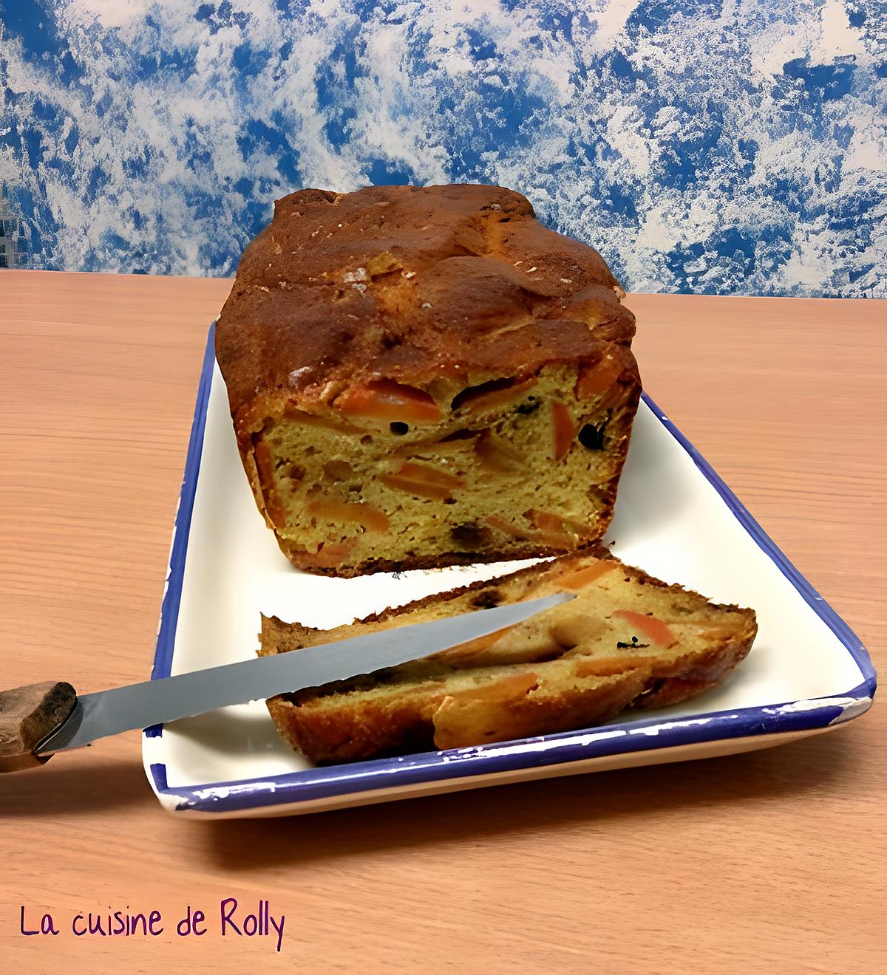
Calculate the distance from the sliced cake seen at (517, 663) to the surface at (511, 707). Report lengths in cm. Approx. 1.9 centimetres
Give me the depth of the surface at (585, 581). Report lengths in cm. Approx. 37.3 centimetres
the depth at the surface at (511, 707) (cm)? Approx. 32.3 centimetres
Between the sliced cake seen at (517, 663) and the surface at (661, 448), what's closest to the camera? The sliced cake seen at (517, 663)
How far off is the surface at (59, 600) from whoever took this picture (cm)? Approx. 41.5 centimetres
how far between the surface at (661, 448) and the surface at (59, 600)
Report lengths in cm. Approx. 19.0 centimetres
